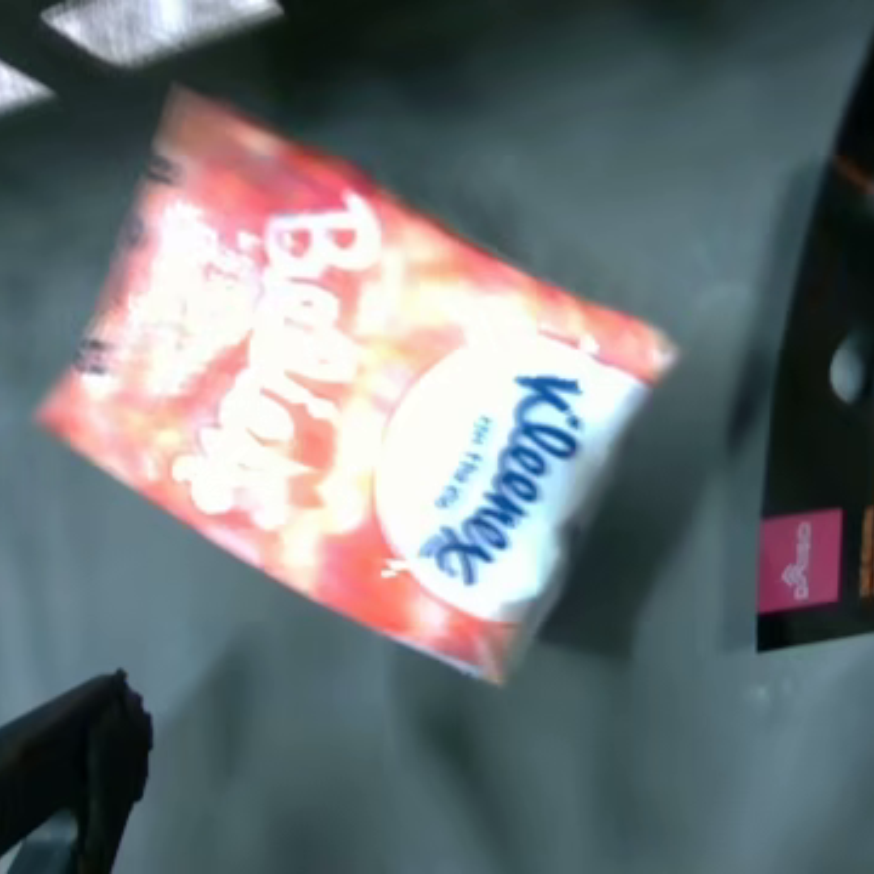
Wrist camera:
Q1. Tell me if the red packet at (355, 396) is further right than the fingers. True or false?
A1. false

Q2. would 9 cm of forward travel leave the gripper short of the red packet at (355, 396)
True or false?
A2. false

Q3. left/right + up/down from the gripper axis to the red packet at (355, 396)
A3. 2.8 cm to the left, 2.3 cm up

